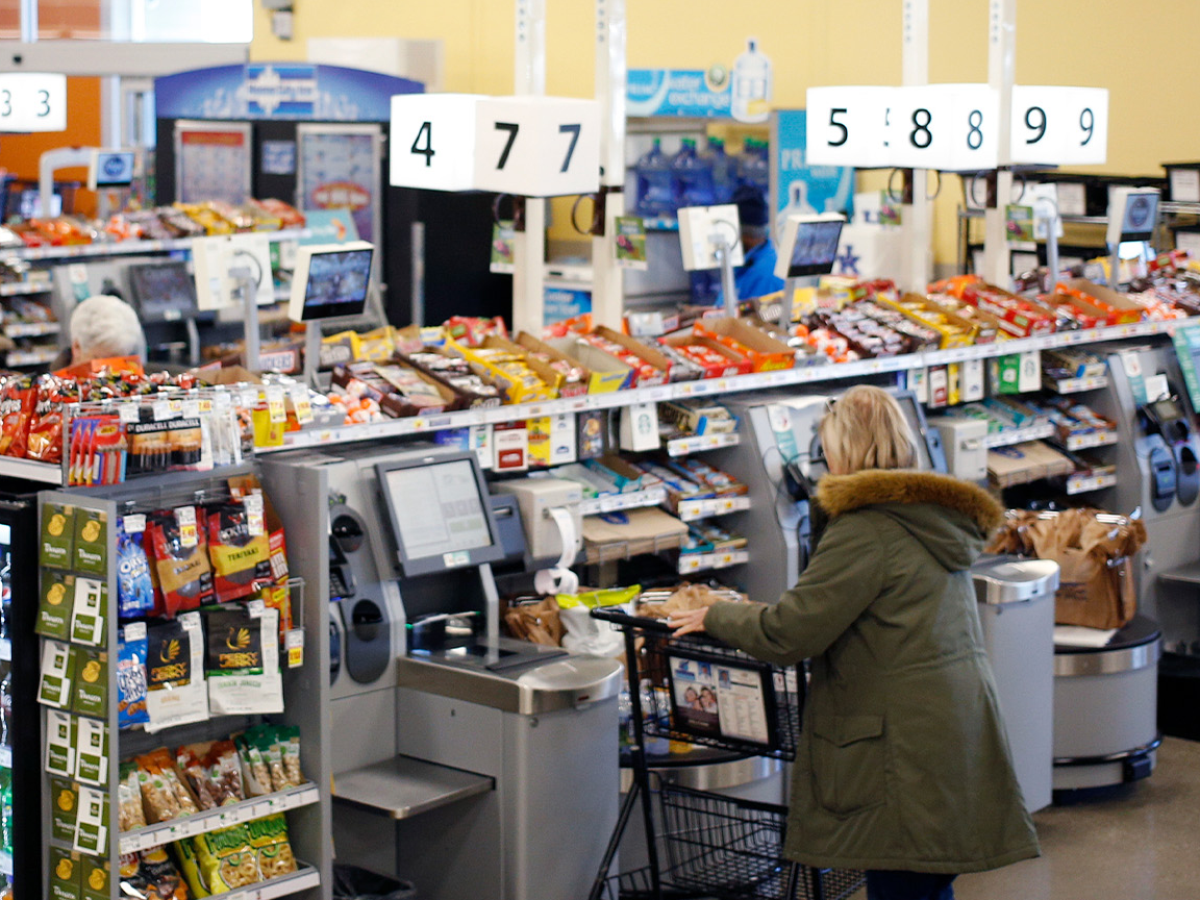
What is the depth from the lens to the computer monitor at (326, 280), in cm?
545.3
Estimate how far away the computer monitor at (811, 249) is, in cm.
680.1
